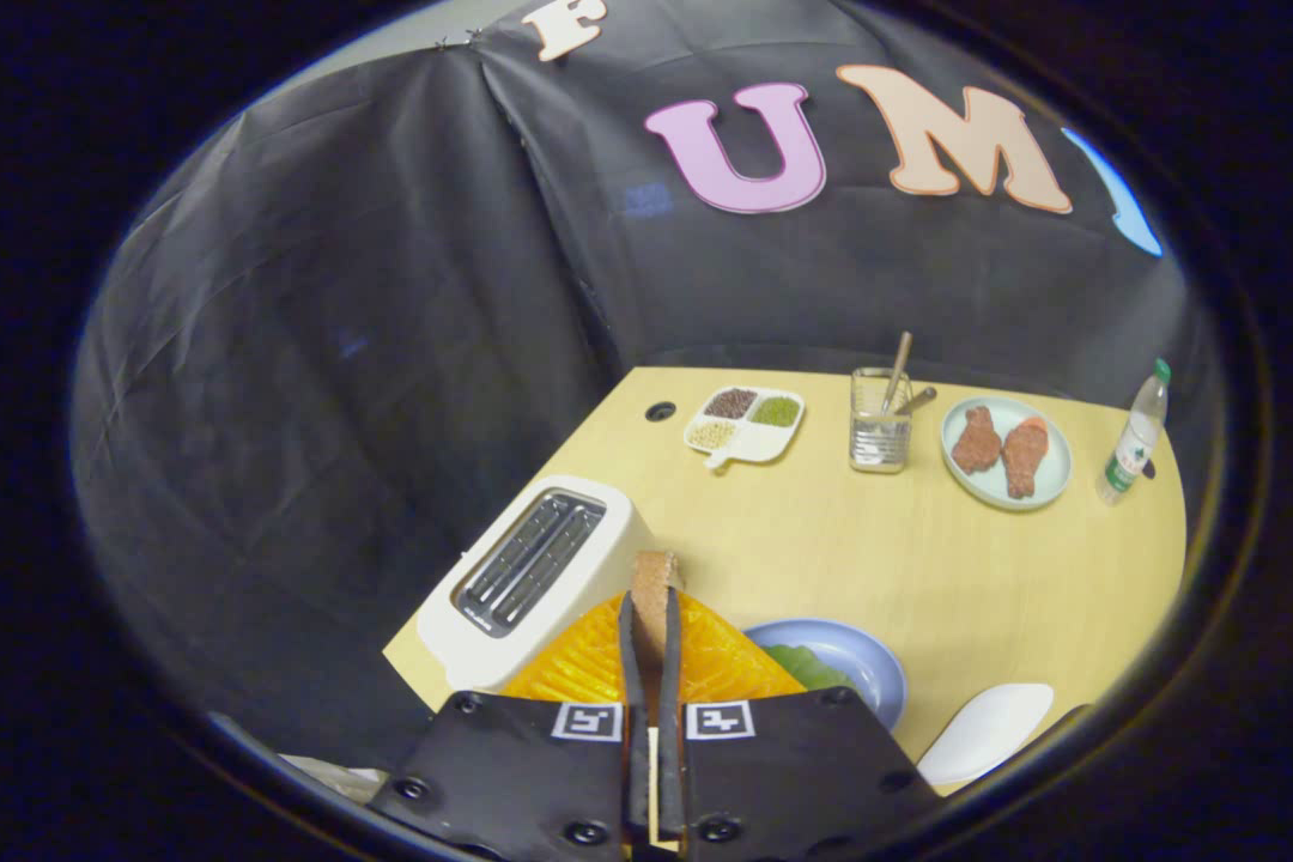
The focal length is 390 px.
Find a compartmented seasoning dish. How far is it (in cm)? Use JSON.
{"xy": [744, 426], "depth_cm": 55.2}
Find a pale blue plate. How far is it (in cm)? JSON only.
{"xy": [844, 648], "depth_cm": 27.5}
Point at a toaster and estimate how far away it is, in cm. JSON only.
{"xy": [546, 566], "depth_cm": 27.4}
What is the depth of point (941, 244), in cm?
41.1
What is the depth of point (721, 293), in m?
0.722
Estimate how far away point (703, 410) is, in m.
0.616
